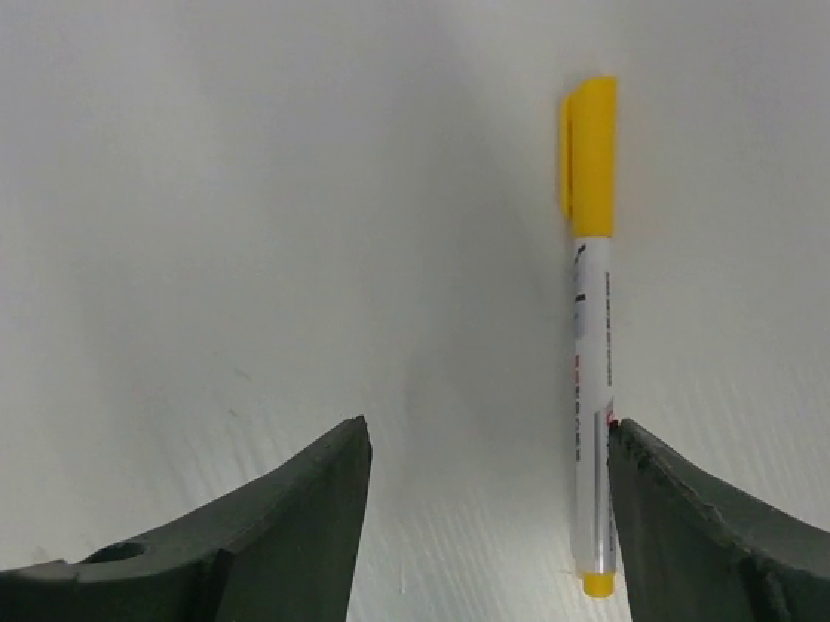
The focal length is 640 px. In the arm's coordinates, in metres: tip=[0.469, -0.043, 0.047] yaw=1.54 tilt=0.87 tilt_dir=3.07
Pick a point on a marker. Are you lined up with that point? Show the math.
Marker: at (587, 112)
Where the gripper would land if lowered straight down: (482, 415)
Error right in the picture ≈ 0.027 m
Error up in the picture ≈ 0.082 m
Picture right, in the arm's axes = (cos(yaw), sin(yaw)) = (cos(1.54), sin(1.54)) = (0.031, 1.000)
Picture up, in the arm's axes = (-sin(yaw), cos(yaw)) = (-1.000, 0.031)
Move = error right * picture right + error up * picture up = 0.027 * (0.031, 1.000) + 0.082 * (-1.000, 0.031) = (-0.081, 0.030) m
New position = tip + move = (0.469, -0.043) + (-0.081, 0.030) = (0.388, -0.013) m
Length of the move = sqrt((-0.081)^2 + 0.030^2) = 0.086 m
Lined up (within 0.02 m)? 0.086 >= 0.02, so no
